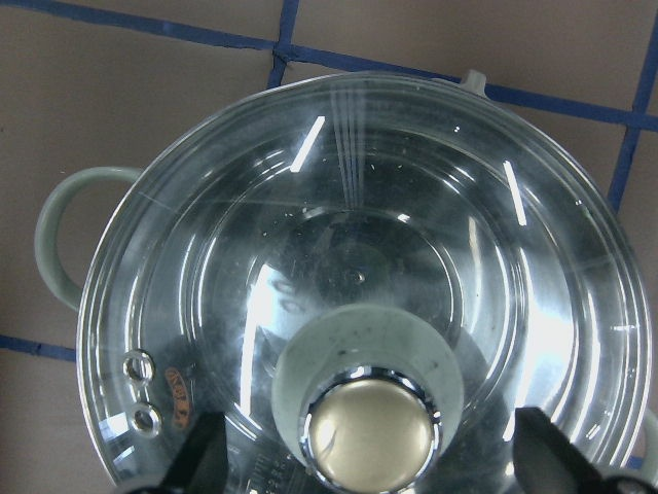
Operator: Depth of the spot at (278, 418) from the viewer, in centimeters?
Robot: Approximately 17.2 cm
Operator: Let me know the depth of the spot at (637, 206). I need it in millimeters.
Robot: Approximately 322 mm
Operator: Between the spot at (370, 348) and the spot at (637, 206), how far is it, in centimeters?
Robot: Approximately 26.2 cm
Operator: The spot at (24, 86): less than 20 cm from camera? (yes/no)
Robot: No
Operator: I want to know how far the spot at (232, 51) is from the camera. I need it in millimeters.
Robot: Approximately 316 mm
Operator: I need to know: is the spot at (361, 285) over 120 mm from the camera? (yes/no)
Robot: Yes
